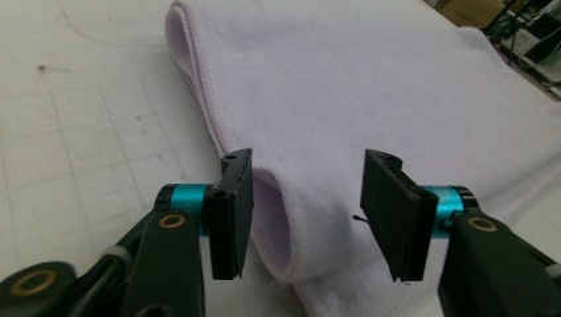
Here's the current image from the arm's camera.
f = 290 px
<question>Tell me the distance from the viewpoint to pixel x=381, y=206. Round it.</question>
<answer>8cm</answer>
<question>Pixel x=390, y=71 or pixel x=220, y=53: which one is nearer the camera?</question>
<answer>pixel x=220, y=53</answer>
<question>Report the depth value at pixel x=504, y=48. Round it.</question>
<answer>250cm</answer>
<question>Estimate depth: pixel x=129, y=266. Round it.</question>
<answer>6cm</answer>
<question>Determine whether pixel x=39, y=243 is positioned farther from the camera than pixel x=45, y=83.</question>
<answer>no</answer>
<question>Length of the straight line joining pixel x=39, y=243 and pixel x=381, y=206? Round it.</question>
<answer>11cm</answer>
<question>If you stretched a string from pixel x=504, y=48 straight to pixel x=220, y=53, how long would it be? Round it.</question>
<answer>320cm</answer>
